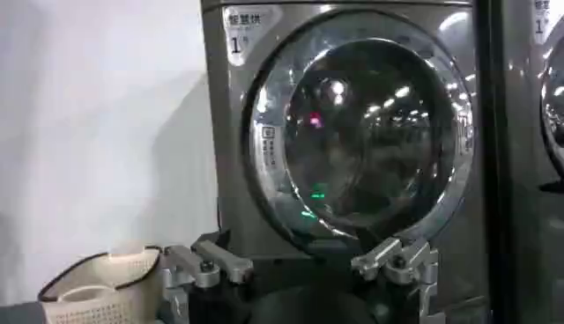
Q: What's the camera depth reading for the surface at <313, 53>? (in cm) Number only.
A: 62.3
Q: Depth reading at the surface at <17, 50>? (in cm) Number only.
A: 97.8
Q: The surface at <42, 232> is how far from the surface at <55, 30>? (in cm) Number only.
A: 71.8
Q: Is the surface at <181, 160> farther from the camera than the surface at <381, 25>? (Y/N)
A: Y
